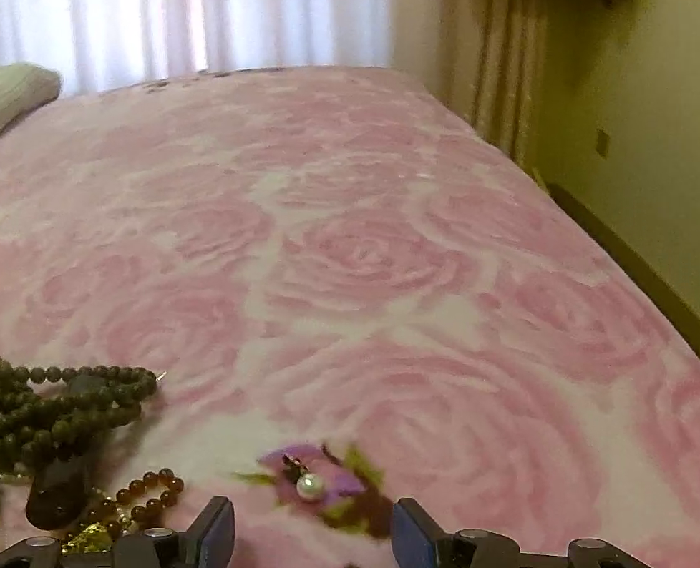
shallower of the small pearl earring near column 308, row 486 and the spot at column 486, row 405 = the small pearl earring near column 308, row 486
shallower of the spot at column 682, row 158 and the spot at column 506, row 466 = the spot at column 506, row 466
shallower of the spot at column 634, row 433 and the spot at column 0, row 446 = the spot at column 0, row 446
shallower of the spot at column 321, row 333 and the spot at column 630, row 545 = the spot at column 630, row 545
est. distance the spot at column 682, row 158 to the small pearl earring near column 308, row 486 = 1598 mm
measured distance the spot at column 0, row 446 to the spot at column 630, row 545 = 241 mm
